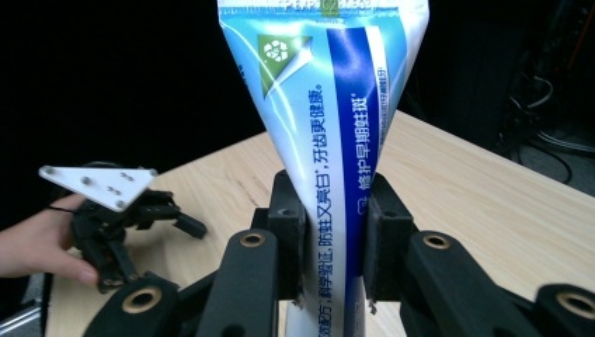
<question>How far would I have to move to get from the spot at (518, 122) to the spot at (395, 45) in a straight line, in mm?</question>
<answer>About 1614mm</answer>
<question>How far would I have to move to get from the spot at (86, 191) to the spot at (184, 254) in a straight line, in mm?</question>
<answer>About 148mm</answer>
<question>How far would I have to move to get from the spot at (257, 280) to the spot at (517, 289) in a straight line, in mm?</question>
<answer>About 331mm</answer>
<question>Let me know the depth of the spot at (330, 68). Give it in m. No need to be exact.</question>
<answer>About 0.07m</answer>
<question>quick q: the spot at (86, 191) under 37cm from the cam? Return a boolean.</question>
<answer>True</answer>
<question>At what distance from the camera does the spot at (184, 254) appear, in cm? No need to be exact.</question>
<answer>About 38cm</answer>
